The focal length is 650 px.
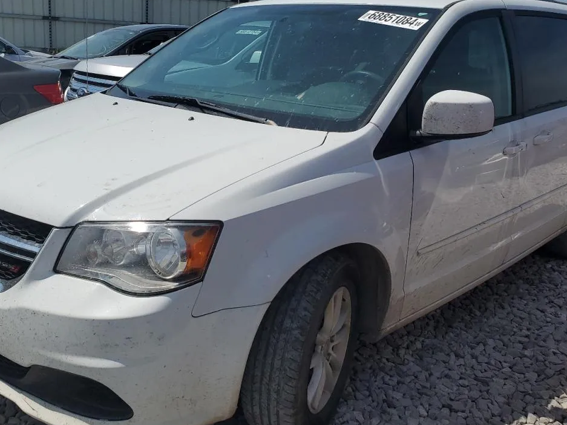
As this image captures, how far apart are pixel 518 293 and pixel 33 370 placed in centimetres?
334

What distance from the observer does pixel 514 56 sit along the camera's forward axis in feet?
12.0

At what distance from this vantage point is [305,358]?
235 centimetres

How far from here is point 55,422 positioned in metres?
2.10

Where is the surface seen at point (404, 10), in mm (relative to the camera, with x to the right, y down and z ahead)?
(592, -992, 3216)

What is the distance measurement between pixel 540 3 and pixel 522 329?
204 centimetres

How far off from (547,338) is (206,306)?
8.37 feet

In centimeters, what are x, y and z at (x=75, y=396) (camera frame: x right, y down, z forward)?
(-70, 62, 213)

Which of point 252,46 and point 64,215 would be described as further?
point 252,46

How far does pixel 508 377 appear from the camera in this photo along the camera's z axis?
335cm

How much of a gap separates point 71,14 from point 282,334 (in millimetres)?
18265

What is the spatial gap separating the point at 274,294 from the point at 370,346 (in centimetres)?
146

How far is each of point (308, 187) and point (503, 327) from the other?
83.8 inches

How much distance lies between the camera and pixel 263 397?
2.31 meters

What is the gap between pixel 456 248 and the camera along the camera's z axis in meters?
3.21

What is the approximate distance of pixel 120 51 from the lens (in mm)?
9066

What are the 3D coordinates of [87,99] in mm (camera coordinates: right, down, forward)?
(-1068, -616, 3488)

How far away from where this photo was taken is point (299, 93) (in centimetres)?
296

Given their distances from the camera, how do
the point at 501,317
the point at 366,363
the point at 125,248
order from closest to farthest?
the point at 125,248, the point at 366,363, the point at 501,317

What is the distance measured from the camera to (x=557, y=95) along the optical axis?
4.04 m

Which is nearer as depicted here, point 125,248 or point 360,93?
point 125,248

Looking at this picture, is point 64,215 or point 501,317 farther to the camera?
point 501,317

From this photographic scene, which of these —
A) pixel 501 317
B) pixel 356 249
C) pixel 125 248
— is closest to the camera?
pixel 125 248
